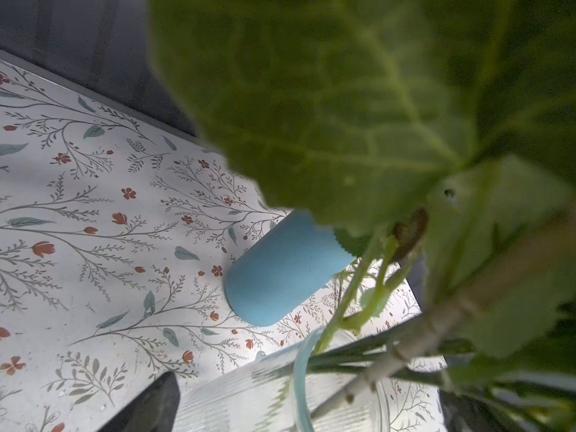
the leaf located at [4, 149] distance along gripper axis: 0.216 meters
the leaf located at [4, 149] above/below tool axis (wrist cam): up 0.041 meters
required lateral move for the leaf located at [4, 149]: left
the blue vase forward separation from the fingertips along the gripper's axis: 0.175 meters
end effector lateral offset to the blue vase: left 0.007 meters
